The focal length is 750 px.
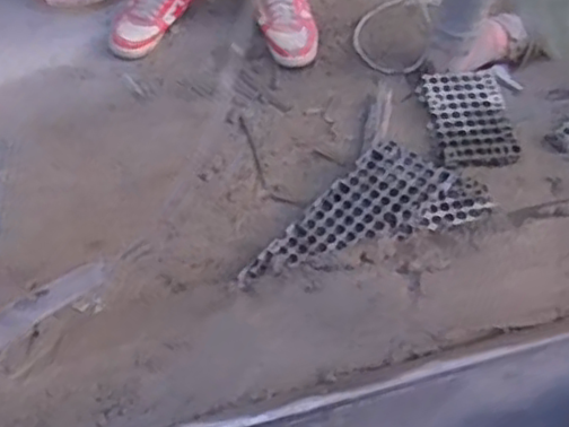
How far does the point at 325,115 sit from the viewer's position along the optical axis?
1.50m

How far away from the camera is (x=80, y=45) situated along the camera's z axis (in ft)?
5.18

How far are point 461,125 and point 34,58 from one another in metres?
0.90

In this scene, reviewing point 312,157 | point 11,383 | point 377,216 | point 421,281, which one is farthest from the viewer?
point 312,157

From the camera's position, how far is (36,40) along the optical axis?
5.307 feet

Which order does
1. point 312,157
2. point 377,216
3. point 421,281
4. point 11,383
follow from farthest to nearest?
point 312,157 > point 377,216 > point 421,281 > point 11,383

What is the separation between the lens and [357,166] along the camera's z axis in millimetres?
1334

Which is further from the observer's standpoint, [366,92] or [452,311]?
[366,92]

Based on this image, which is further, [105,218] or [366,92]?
[366,92]

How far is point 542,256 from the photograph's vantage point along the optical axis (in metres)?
0.63

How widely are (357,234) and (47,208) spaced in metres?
0.54

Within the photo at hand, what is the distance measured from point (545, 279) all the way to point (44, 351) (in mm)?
400

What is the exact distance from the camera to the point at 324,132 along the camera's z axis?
1470mm

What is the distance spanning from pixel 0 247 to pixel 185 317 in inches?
30.75

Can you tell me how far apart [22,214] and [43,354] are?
790 millimetres

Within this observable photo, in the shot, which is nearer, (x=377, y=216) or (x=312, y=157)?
(x=377, y=216)

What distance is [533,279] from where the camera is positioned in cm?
61.7

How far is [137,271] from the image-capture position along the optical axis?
1.27 meters

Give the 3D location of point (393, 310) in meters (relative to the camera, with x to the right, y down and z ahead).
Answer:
(0.087, 0.076, 0.602)

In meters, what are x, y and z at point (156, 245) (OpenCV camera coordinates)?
(-0.220, 0.054, 1.299)

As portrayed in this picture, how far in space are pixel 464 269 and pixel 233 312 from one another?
0.630ft

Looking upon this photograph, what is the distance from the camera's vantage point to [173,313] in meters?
0.59

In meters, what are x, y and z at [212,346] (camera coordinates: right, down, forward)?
(-0.054, 0.100, 0.580)
